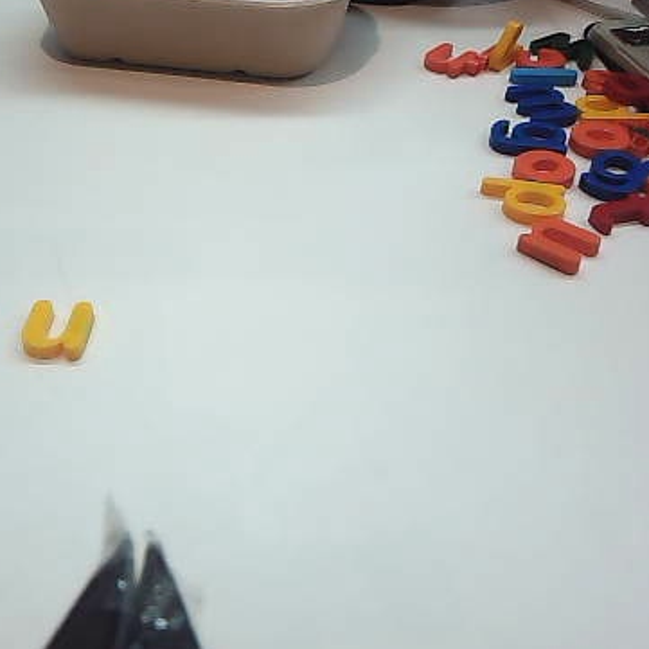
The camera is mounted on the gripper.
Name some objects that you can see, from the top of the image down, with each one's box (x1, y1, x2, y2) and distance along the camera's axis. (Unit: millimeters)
1. yellow letter: [487, 20, 523, 72]; 427 mm
2. yellow letter: [480, 178, 566, 225]; 339 mm
3. orange letter: [518, 218, 600, 275]; 311 mm
4. yellow letter: [22, 300, 95, 361]; 279 mm

